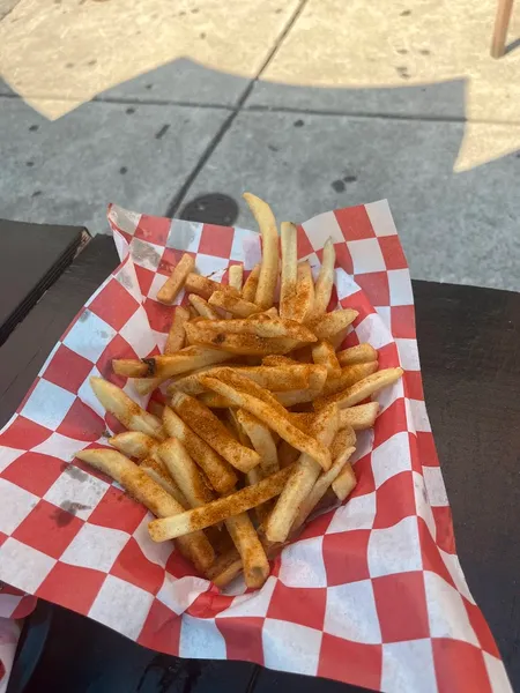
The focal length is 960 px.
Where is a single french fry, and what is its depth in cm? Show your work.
Location: (218, 508)
Edge pixels: (150, 536), (291, 470)
Size in pixels = sqrt((291 - 150)^2 + (536 - 470)^2) = 156 px
True size ≈ 7.4 cm
Distance from the camera = focal length * true size / size in pixels = 960 * 7.4 / 156 = 45.5 cm
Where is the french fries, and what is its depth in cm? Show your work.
Location: (244, 408)
Edge pixels: (195, 567), (296, 228)
Size in pixels = sqrt((296 - 195)^2 + (567 - 228)^2) = 354 px
True size ≈ 18.3 cm
Distance from the camera = focal length * true size / size in pixels = 960 * 18.3 / 354 = 49.6 cm
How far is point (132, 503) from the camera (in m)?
0.492
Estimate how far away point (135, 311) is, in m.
0.576
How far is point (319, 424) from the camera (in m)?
0.476
